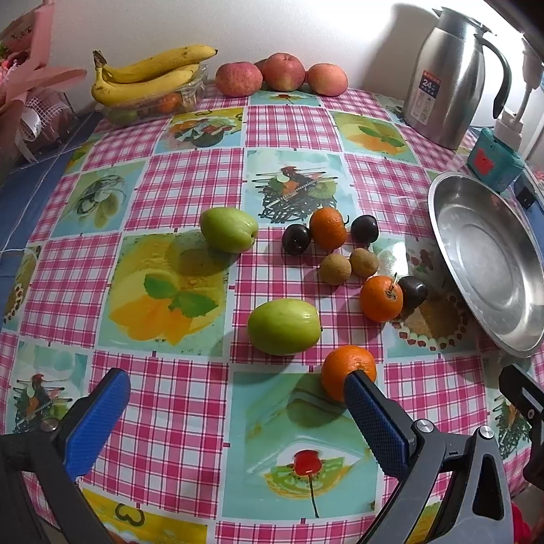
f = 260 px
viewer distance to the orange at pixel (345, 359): 15.4 centimeters
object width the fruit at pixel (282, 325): 4.9 centimeters
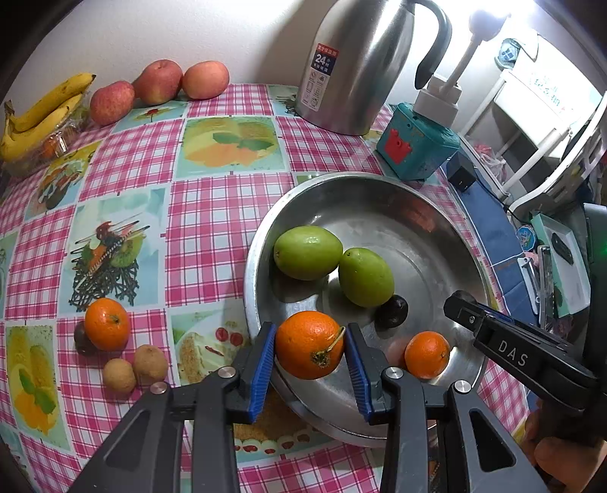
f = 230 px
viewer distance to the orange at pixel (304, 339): 10.1 centimeters
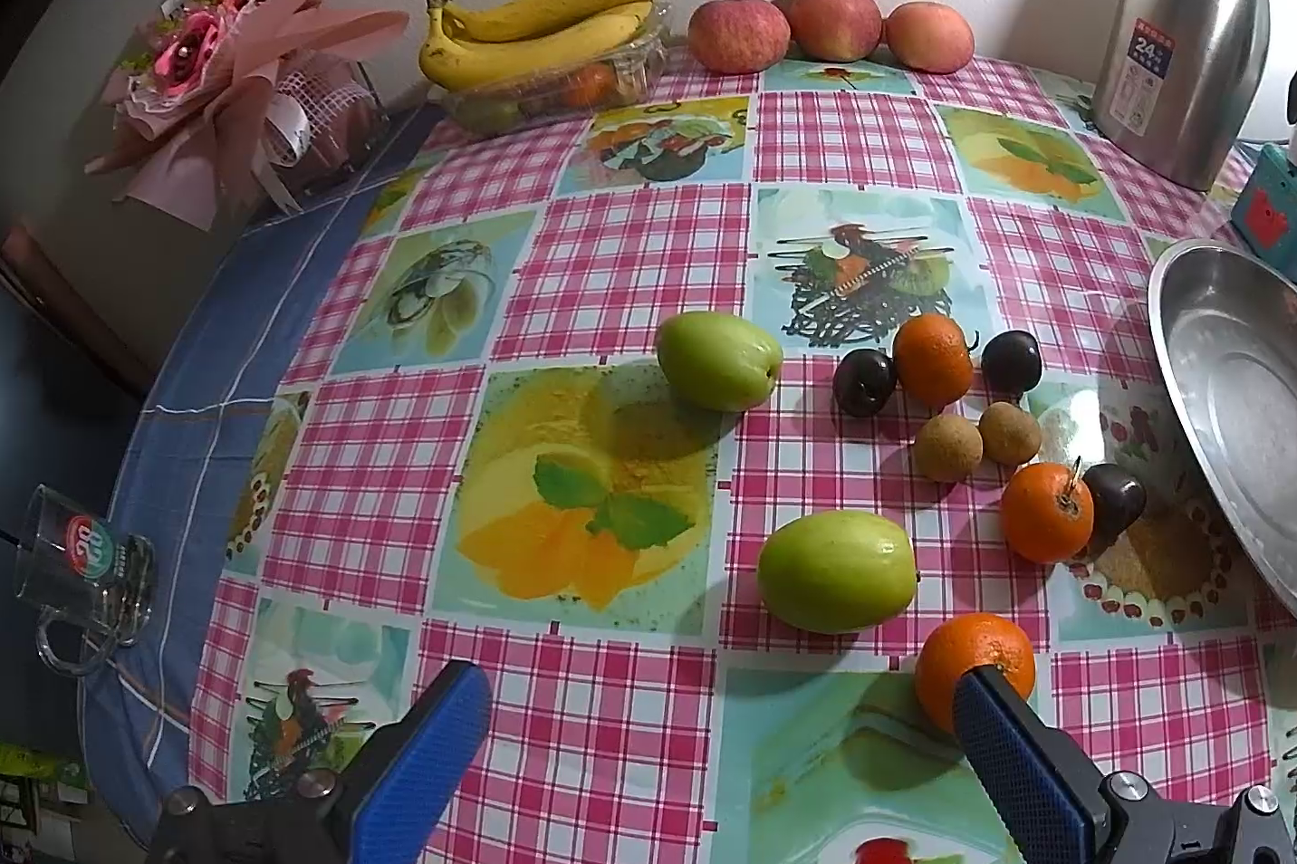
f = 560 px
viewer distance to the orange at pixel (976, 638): 15.3 centimeters
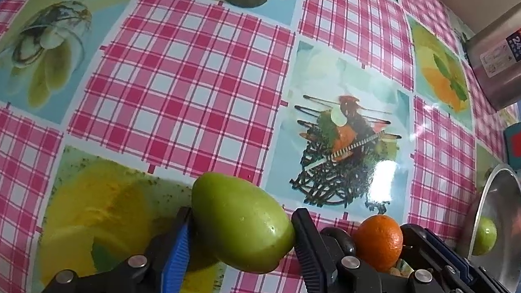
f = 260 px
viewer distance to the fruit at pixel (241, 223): 9.8 centimeters
